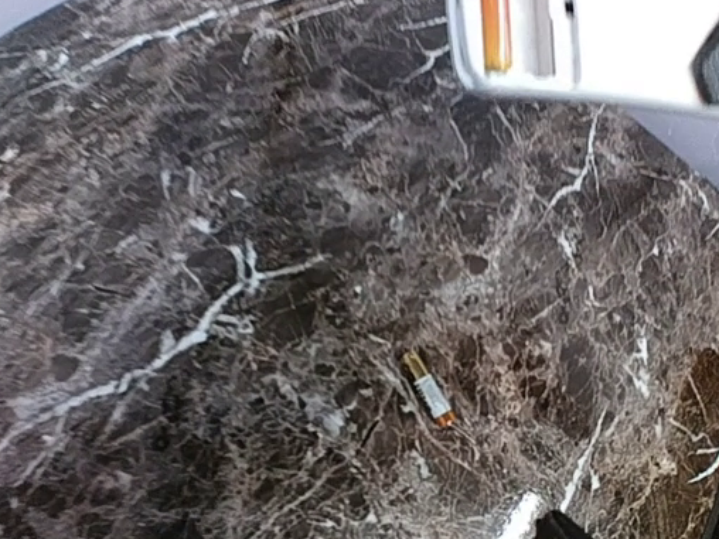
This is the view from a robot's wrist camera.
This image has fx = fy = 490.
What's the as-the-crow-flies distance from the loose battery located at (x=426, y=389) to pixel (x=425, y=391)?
Around 0.001 m.
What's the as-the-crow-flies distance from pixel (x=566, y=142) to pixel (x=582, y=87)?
Around 0.289 m.
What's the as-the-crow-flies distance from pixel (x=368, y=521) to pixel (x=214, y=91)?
Around 0.304 m.
